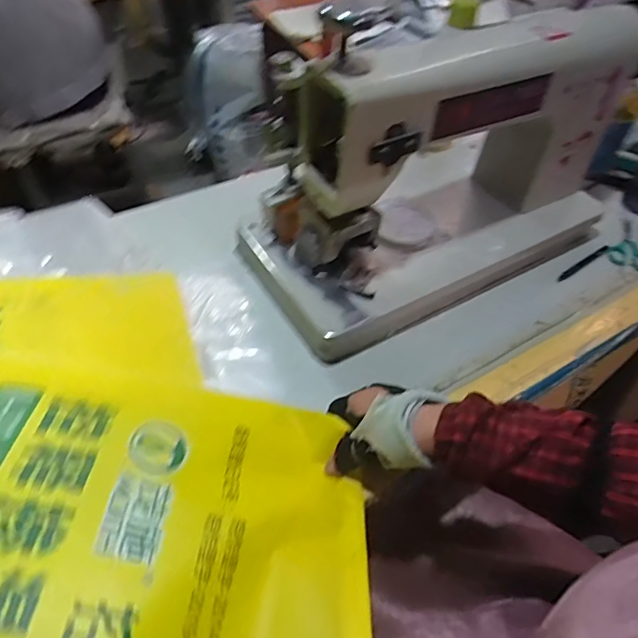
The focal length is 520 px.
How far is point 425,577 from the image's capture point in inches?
22.44

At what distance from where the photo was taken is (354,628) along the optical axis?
0.408m

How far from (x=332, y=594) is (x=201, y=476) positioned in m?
0.143

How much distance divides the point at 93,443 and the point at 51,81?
3.807 feet

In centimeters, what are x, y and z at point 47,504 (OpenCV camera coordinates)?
(-20.6, 14.1, 39.9)

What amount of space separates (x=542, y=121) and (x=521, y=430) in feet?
1.350

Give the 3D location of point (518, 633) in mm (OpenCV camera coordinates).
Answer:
(162, 255, 429)

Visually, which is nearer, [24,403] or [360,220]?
[24,403]

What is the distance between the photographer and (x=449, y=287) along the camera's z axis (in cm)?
67.0

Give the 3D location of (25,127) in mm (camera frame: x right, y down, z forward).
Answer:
(-754, -493, 1309)

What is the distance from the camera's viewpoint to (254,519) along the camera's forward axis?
46.3 centimetres

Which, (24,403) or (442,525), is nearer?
(24,403)

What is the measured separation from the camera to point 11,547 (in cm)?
37.4

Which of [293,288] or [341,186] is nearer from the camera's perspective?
[341,186]

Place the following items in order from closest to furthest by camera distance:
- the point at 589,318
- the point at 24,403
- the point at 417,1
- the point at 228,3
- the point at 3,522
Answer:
the point at 3,522
the point at 24,403
the point at 589,318
the point at 417,1
the point at 228,3

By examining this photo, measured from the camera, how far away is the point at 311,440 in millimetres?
527

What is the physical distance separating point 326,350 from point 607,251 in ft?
1.593

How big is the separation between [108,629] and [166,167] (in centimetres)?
193.8

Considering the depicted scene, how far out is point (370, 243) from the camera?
0.642 m

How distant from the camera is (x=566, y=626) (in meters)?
0.280

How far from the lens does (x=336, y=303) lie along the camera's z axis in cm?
60.7

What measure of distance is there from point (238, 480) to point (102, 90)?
4.271 ft

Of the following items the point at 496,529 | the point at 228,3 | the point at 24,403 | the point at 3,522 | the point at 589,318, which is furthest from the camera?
the point at 228,3
